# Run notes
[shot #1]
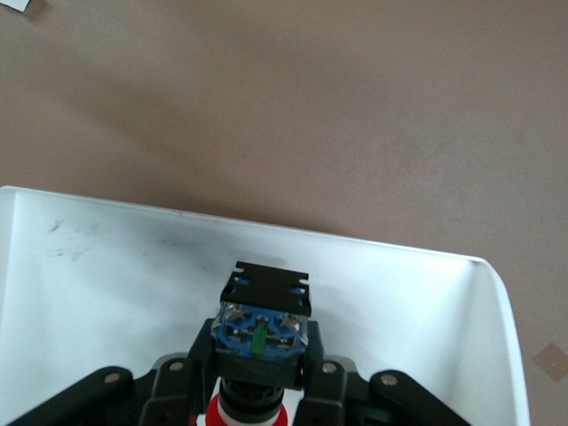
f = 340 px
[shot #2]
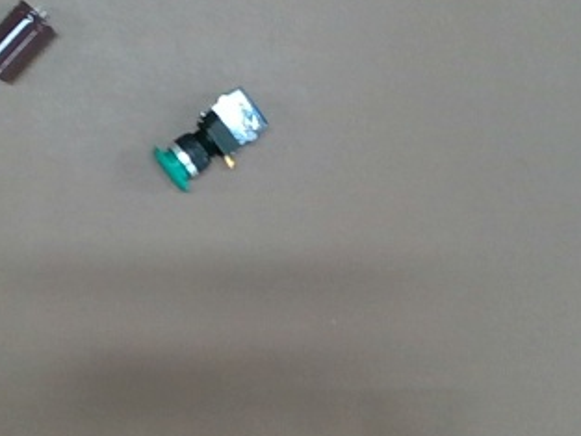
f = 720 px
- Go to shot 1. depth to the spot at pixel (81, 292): 22 centimetres
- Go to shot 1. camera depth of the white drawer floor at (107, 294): 22 centimetres
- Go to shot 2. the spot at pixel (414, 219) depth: 56 centimetres
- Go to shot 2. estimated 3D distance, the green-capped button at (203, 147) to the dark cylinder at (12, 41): 15 centimetres
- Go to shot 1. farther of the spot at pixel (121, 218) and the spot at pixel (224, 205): the spot at pixel (224, 205)
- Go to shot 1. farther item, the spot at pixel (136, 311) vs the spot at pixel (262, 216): the spot at pixel (262, 216)
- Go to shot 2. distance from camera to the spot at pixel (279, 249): 55 centimetres
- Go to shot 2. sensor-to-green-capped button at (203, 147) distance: 50 centimetres
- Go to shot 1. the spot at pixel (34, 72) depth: 33 centimetres
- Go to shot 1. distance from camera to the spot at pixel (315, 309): 22 centimetres
